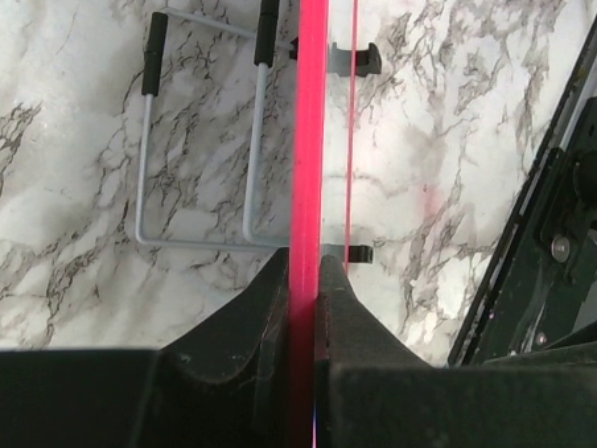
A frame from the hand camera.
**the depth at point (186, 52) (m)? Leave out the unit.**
0.345

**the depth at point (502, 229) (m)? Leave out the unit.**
0.500

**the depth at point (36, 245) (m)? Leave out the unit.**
0.303

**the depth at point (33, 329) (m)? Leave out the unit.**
0.303

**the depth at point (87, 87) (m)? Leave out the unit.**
0.315

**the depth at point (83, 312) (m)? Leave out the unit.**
0.315

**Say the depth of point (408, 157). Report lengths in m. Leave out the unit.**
0.441

